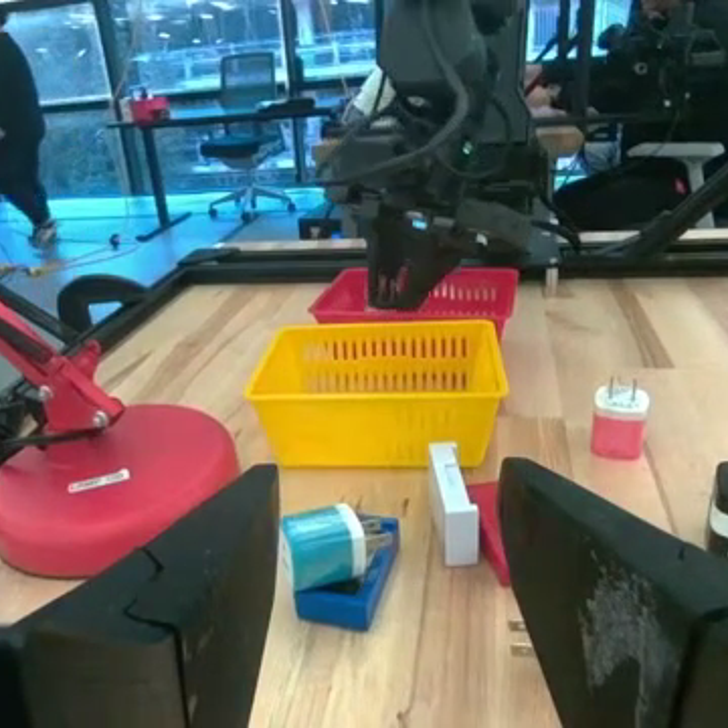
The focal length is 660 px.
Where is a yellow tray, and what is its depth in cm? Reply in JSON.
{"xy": [360, 423], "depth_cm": 38.2}
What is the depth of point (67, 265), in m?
4.300
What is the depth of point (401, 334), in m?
0.464
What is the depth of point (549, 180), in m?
0.681
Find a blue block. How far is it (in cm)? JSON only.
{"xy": [334, 607], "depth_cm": 29.1}
